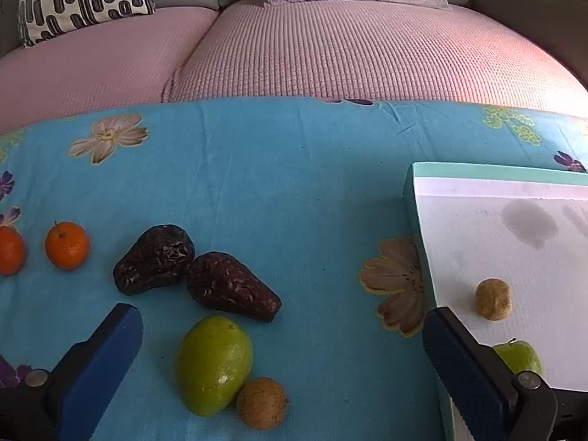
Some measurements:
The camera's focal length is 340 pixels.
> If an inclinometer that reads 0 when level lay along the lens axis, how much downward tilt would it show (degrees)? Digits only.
51
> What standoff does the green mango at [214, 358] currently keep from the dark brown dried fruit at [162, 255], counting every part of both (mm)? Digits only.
42
